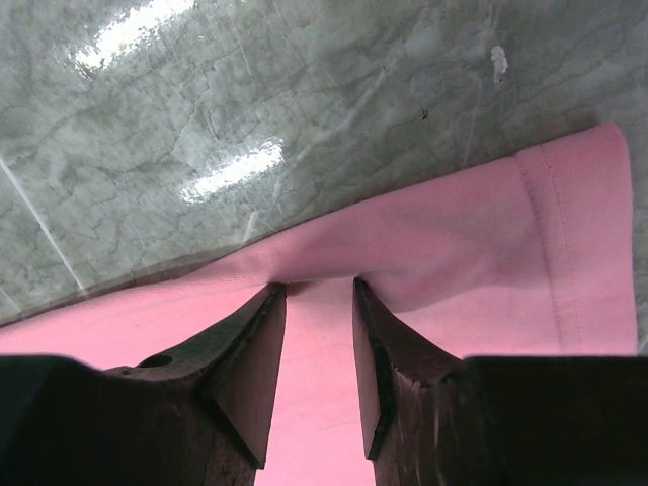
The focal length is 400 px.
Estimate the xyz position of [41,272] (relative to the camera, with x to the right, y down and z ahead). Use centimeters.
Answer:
(-12.1, 1.3, 16.4)

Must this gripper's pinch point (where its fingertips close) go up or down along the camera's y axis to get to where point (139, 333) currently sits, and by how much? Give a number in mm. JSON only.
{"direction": "down", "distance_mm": 24}

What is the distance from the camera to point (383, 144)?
4.49 inches

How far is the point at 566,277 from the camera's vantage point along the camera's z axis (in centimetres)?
13.4

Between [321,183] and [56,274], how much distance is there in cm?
12.3

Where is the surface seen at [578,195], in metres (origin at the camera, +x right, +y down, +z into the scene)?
(0.072, -0.013, 0.115)

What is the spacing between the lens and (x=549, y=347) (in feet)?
0.51

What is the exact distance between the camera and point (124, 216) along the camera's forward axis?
141 millimetres

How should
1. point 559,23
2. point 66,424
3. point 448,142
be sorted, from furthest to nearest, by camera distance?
point 448,142 → point 559,23 → point 66,424

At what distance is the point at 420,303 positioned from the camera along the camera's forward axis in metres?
0.15

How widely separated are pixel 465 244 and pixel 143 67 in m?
0.11

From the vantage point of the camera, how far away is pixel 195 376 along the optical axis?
0.06m

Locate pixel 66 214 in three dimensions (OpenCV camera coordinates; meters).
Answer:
(-0.096, -0.010, 0.143)

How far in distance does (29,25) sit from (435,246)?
0.427 feet

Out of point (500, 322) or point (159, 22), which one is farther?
point (500, 322)

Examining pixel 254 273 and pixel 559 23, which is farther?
pixel 254 273

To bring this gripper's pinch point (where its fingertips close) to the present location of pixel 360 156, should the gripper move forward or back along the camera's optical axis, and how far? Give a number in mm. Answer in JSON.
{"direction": "back", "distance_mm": 32}

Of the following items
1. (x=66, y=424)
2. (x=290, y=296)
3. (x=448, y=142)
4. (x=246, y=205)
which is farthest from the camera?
(x=290, y=296)

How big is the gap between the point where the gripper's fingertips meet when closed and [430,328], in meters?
0.05

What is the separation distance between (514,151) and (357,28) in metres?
0.05

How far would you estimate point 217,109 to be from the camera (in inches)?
4.44

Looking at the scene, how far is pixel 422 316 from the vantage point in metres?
0.15

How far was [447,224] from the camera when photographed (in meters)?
0.13

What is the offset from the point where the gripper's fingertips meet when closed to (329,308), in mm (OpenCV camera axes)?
(4, 8, 10)

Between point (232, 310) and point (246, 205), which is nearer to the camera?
point (246, 205)

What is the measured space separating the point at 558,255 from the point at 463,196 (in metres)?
0.04

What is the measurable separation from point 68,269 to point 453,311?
155mm
